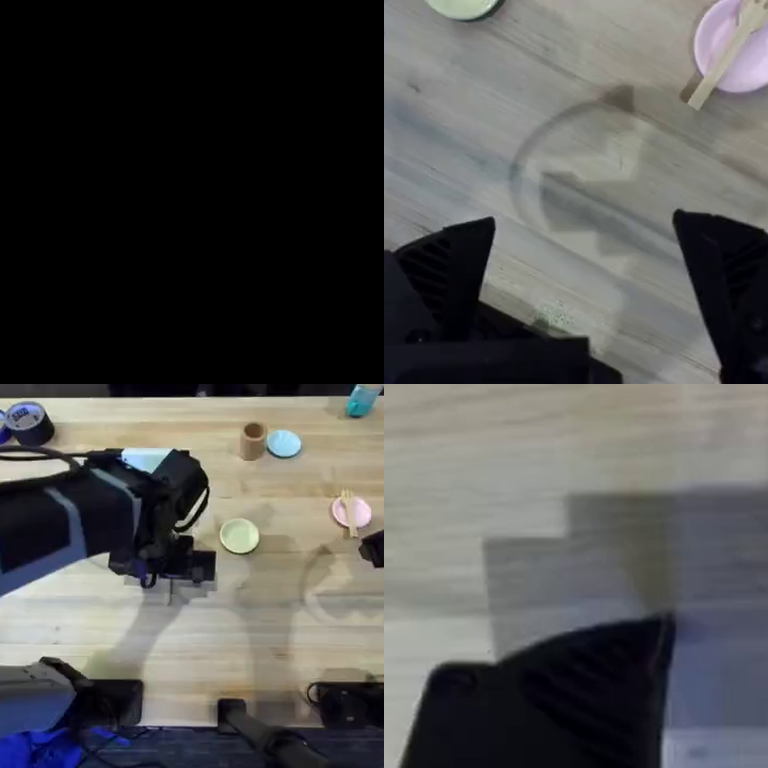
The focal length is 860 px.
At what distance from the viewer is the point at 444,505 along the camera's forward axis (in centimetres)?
19.3

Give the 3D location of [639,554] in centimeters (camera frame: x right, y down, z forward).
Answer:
(1.5, -0.5, 19.6)

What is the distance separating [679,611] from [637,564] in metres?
0.016

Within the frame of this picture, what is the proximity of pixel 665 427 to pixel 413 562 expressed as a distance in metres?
0.066

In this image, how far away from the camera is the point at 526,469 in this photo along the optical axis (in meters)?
0.188

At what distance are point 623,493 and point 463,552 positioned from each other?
0.129 feet

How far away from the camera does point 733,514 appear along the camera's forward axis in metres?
0.190

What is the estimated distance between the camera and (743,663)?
0.687ft

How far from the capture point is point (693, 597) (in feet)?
0.659

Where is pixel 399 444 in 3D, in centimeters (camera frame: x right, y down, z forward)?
(-3.7, -2.8, 18.7)

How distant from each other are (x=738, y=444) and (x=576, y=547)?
0.143ft

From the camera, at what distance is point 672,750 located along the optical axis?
0.736ft

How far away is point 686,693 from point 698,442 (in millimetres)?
67

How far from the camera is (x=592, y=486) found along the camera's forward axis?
18.9 centimetres

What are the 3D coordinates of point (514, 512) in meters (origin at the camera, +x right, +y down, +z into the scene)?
(-0.013, -0.014, 0.193)

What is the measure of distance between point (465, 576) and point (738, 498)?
0.065 metres

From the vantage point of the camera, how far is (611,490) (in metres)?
0.189

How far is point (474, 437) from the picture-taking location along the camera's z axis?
18.5cm
